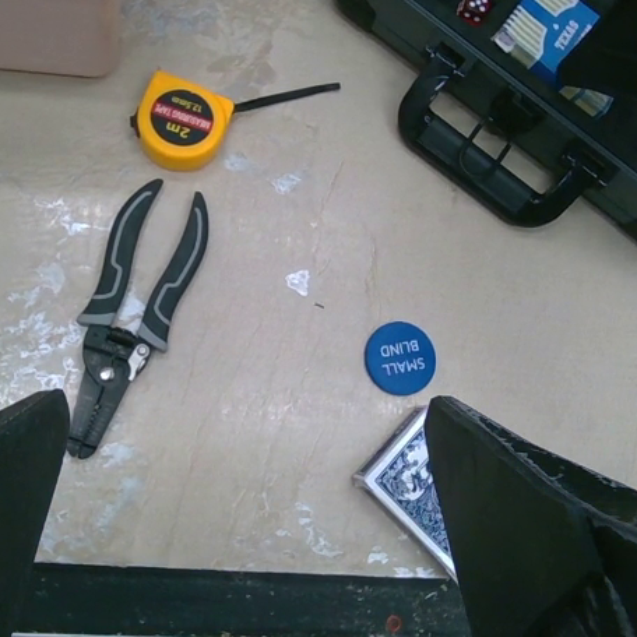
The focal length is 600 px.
Q: Can you tell whether the round blue disc is broader than 3 centimetres?
A: Yes
Q: Please tell me whether the blue-backed card deck at (393,477) or the case handle is farther from the camera.
A: The case handle
Q: What's the camera depth reading for the round blue disc? Spell it out.
A: Forty centimetres
Q: Any idea how far the yellow tape measure at (179,120) is from the round blue disc at (401,356)? Spell it out.
A: Twenty-one centimetres
